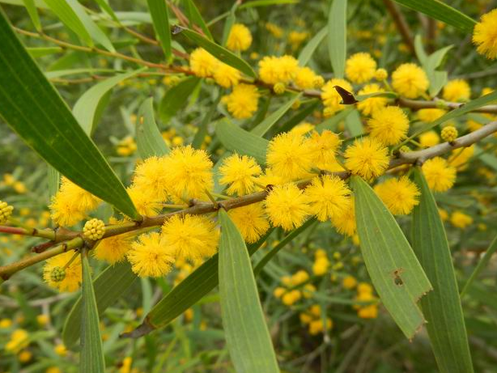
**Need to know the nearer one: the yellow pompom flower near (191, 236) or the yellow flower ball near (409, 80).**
yellow pompom flower

